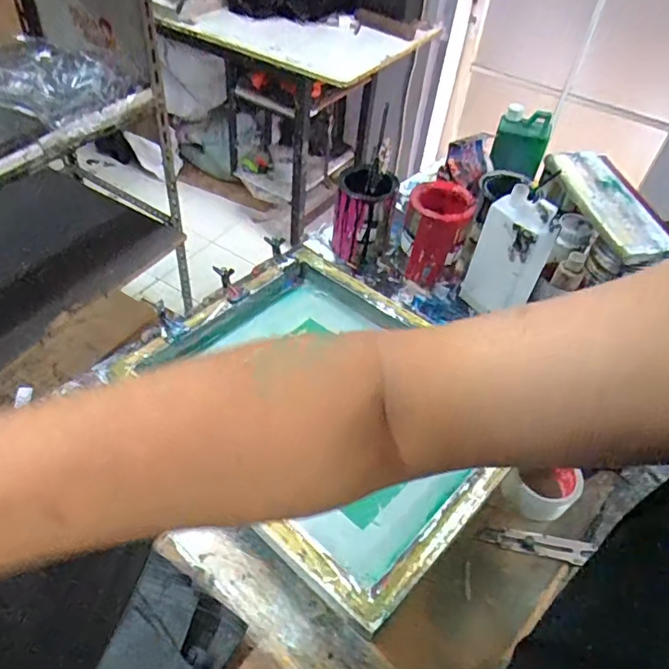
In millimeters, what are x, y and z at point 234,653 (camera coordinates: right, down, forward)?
(-109, 347, 572)

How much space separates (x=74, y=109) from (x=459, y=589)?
1.213 metres

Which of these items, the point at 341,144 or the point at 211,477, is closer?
the point at 211,477

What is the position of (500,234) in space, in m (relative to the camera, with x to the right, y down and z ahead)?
(0.246, -0.149, 0.807)

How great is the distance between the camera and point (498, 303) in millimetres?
946

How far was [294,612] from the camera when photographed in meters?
0.607

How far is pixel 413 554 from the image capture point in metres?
0.581

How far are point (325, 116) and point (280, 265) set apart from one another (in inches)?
58.50

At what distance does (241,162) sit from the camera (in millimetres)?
2251

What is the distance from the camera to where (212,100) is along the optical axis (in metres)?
2.332

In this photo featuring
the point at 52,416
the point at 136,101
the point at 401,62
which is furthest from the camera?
the point at 401,62

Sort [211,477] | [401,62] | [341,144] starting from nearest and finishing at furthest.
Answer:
[211,477] < [401,62] < [341,144]

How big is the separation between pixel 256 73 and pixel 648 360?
197.5cm

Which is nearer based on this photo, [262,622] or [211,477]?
[211,477]

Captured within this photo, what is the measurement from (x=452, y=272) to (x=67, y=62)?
1139 millimetres

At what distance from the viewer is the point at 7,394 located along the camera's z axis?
167.9cm

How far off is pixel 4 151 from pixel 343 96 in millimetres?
1340

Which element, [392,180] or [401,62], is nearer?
[392,180]

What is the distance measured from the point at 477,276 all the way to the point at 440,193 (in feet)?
0.498

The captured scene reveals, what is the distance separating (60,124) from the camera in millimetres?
1167

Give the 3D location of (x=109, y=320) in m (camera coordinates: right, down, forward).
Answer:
(-0.850, -0.054, 1.997)

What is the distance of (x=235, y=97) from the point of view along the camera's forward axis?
7.028 ft

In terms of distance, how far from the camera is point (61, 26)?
1450 millimetres
